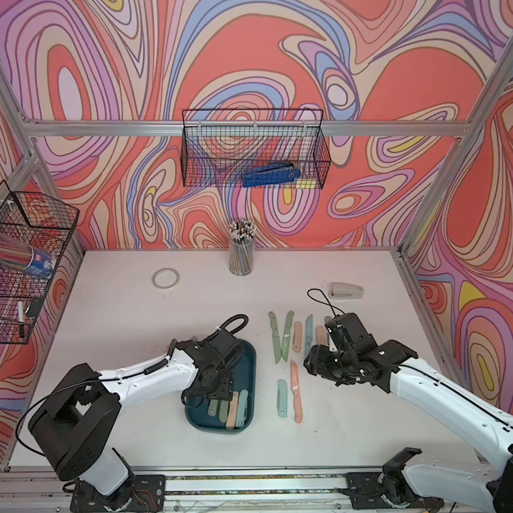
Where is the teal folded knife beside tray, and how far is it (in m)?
(282, 384), 0.910 m
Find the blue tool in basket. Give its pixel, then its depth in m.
(266, 176), 0.839 m
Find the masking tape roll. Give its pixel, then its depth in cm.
(164, 278), 114.4 cm
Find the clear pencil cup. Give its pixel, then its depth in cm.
(241, 250), 106.6 cm
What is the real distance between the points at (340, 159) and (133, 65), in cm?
61.5
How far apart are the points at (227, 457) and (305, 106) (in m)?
0.913
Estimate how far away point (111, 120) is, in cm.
91.0
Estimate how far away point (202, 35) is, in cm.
77.9
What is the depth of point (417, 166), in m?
1.024
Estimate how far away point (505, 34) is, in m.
0.770
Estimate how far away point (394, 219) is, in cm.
118.7
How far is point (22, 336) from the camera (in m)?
0.696
